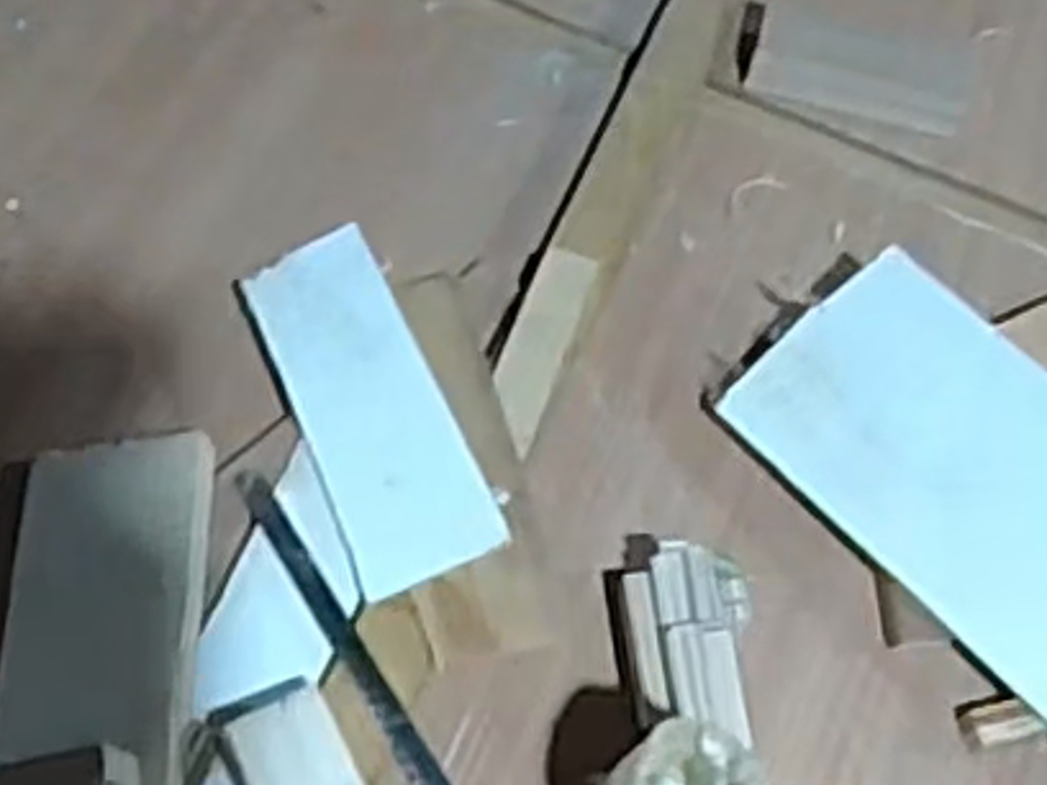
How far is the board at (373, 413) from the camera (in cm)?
65.3
